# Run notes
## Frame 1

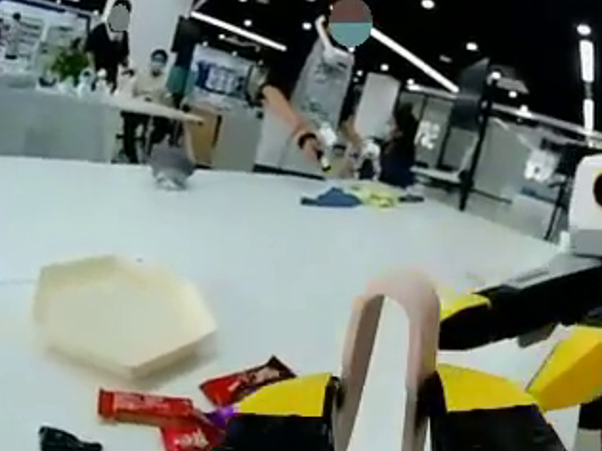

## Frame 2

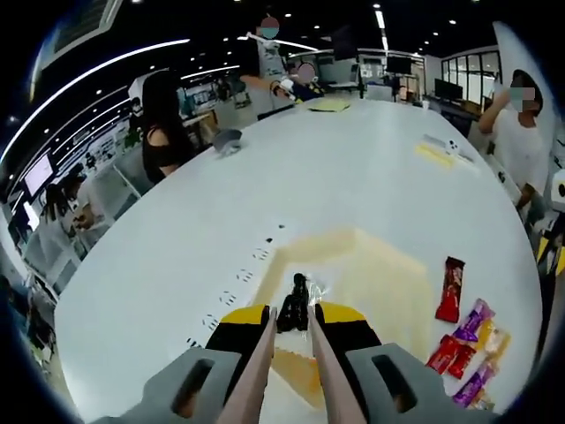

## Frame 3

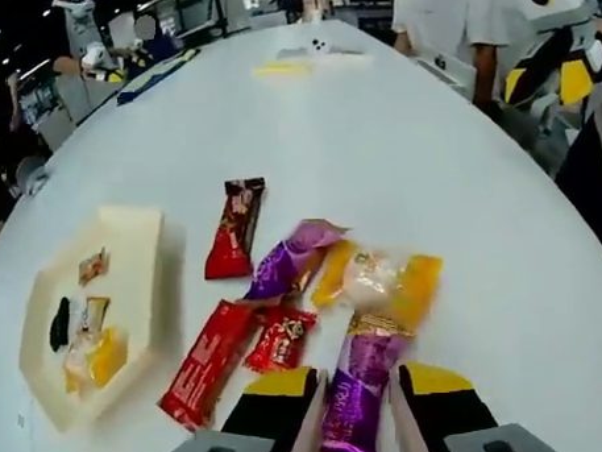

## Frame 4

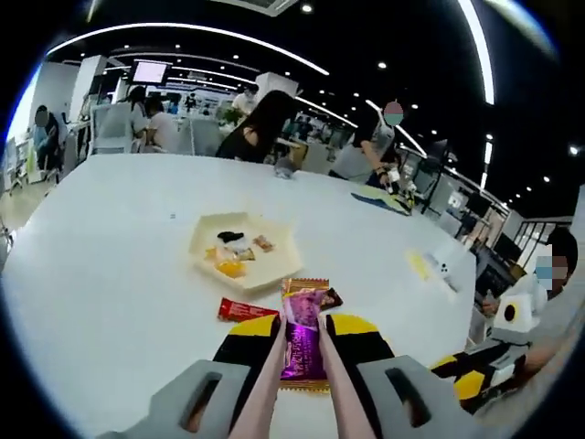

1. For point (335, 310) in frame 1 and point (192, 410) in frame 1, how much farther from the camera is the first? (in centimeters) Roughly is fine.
27
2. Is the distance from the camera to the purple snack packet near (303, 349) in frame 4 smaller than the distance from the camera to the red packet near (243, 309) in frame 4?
yes
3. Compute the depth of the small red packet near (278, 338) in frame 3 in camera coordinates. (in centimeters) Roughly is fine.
14
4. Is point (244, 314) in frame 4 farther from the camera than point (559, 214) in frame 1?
no
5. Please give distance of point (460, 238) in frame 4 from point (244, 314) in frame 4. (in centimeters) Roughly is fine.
490
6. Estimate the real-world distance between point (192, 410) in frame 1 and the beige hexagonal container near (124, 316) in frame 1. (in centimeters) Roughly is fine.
16
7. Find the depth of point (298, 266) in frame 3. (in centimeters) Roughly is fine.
17
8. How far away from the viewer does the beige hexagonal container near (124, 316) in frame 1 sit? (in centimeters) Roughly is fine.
42
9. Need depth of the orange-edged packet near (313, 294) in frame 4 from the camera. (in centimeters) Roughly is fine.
14
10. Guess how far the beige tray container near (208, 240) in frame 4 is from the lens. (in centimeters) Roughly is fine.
34
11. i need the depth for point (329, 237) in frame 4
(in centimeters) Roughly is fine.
53
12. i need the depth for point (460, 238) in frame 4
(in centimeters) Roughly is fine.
330
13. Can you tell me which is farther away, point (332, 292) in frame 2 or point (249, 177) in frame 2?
point (249, 177) in frame 2
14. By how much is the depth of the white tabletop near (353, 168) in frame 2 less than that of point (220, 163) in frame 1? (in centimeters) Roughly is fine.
441
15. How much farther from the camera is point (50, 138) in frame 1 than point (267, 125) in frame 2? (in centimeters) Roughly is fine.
23
